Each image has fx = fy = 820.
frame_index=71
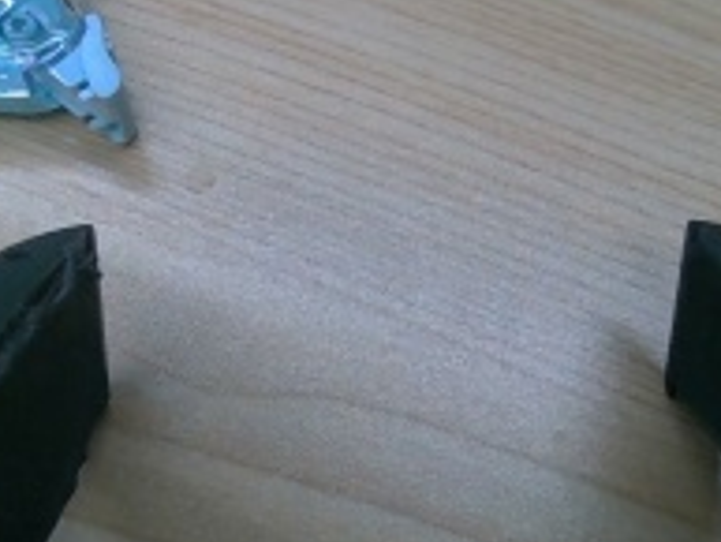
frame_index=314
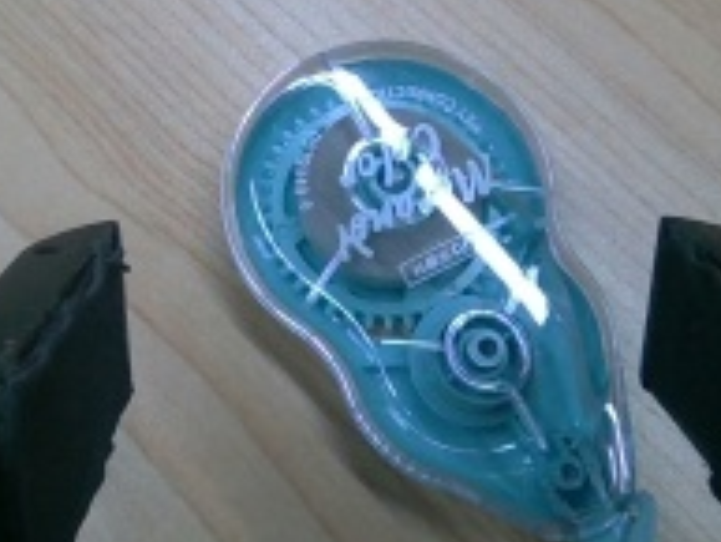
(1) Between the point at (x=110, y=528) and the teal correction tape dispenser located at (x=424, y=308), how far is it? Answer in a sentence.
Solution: The distance is about 0.057 metres.
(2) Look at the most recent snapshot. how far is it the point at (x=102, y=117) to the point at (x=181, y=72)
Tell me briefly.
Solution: Close to 0.016 metres.
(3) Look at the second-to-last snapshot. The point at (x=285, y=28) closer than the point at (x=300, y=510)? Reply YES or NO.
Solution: NO
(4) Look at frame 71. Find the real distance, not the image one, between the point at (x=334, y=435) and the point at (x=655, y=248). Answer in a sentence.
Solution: I get 0.053 metres.
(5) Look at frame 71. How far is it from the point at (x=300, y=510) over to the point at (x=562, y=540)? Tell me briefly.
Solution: Looks like 0.031 metres.
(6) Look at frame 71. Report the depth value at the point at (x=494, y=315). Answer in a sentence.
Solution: The point at (x=494, y=315) sits about 0.113 metres away.
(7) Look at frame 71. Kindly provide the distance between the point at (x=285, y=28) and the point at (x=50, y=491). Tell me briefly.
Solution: About 0.086 metres apart.
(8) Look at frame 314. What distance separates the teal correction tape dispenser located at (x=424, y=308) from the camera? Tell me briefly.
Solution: Depth: 0.121 metres.
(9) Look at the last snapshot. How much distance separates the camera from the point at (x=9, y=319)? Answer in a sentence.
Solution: The depth is 0.072 metres.
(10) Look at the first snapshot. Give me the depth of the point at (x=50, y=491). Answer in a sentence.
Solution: The depth is 0.074 metres.
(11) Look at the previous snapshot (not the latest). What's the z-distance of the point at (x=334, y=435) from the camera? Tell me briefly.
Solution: 0.104 metres.
